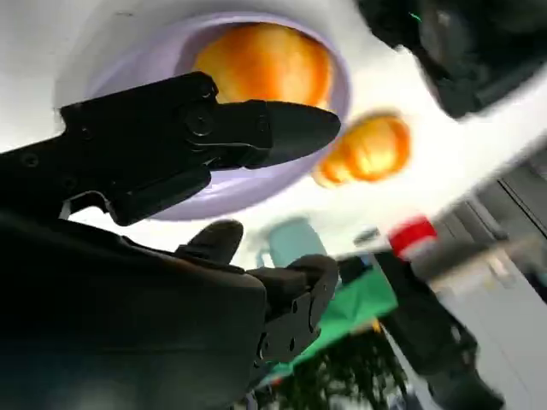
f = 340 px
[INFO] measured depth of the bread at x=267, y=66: 18.4 cm
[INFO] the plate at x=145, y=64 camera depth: 18.5 cm
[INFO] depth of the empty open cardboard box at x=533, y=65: No empty open cardboard box in view
